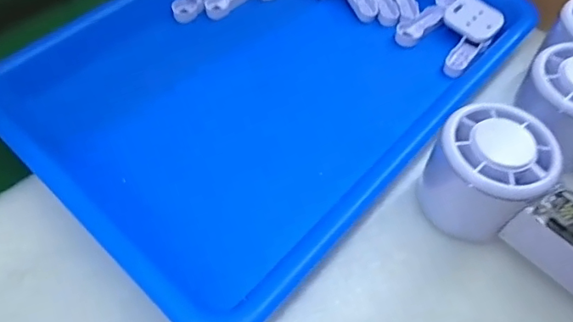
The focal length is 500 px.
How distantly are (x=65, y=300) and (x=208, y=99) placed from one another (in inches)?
6.35

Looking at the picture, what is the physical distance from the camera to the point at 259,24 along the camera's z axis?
1.331 ft

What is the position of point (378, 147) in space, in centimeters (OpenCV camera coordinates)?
(5.7, -0.9, 31.7)

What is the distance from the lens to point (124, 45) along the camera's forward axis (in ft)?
1.228

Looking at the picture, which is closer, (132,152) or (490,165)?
(490,165)

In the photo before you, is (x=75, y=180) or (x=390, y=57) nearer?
(x=75, y=180)

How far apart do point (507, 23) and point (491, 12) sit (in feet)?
0.045

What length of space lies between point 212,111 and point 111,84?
0.076 m

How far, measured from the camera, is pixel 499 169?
25.1 centimetres

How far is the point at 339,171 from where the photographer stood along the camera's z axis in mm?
313

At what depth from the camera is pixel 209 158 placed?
0.320m

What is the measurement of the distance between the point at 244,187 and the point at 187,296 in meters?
0.083

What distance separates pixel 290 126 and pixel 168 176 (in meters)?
0.090

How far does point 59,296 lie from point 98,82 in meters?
0.152

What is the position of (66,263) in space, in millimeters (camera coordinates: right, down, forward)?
(-125, 58, 281)

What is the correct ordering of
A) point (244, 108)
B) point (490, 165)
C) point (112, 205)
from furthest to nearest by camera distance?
point (244, 108) → point (112, 205) → point (490, 165)

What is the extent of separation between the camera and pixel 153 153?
12.35 inches

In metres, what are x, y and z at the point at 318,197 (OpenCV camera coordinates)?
(0.019, 0.022, 0.303)

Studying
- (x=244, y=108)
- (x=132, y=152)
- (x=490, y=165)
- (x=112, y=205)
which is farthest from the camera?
(x=244, y=108)

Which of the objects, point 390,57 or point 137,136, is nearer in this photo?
point 137,136

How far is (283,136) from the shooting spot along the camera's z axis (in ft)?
1.101

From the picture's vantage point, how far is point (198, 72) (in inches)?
14.92

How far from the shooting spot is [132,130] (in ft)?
1.070
